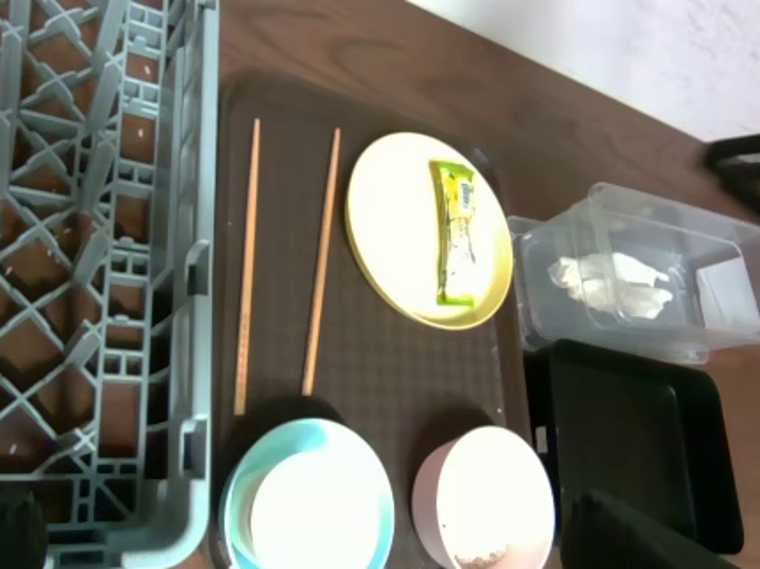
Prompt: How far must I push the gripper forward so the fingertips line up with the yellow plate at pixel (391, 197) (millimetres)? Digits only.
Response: 430

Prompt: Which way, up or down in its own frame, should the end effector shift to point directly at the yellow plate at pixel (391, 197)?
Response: down

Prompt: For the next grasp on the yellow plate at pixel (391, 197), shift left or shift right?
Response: right

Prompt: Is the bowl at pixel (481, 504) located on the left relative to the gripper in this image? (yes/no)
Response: no

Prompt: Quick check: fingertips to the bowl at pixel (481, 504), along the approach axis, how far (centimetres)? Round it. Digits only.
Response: 28

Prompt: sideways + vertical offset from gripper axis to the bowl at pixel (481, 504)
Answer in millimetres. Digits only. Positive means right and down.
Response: (148, 263)

